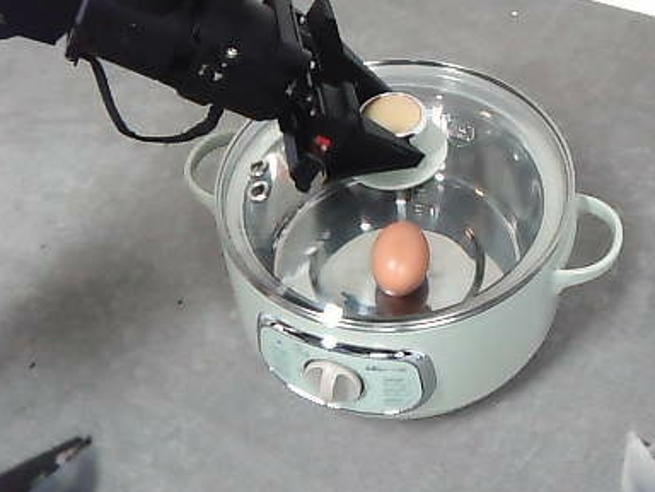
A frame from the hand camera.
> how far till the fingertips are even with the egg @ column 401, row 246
~16.1 inches.
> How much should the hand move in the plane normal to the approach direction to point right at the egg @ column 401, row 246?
Right: 0.7 inches / down: 3.3 inches.
